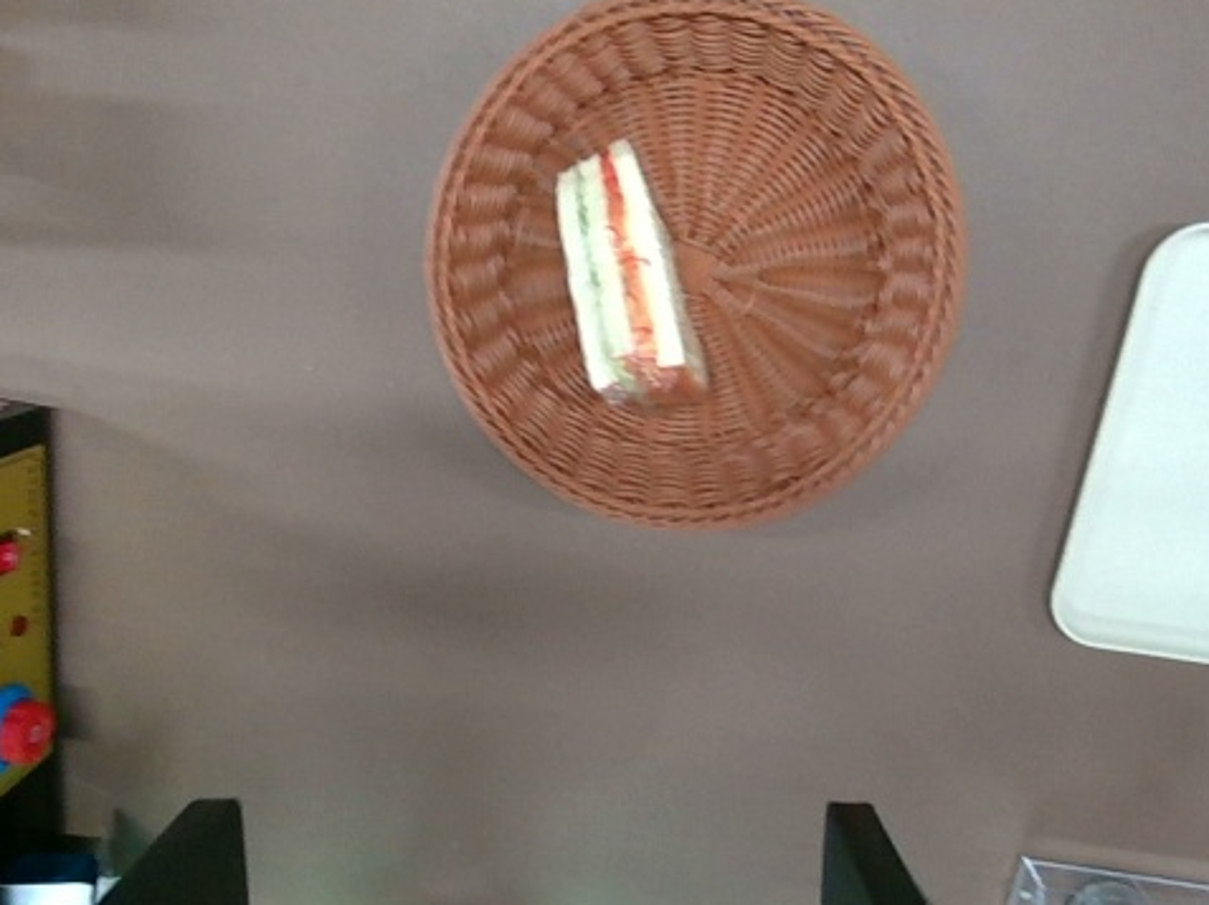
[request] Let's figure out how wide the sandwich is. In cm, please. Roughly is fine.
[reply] Roughly 6 centimeters.
